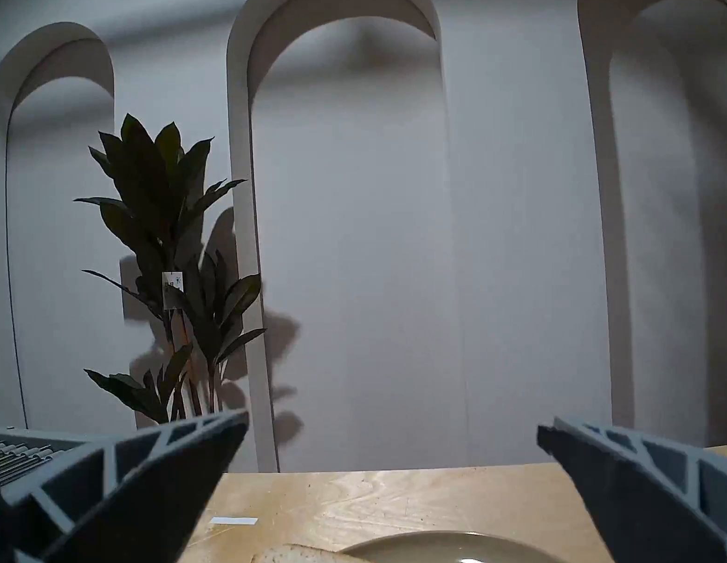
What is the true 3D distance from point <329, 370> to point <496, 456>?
about 2 ft
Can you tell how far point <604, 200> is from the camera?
about 5 ft
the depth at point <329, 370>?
about 6 ft
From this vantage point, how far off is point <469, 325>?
about 5 ft
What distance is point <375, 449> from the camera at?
about 6 ft
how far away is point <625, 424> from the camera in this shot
about 5 ft
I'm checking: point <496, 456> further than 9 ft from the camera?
no
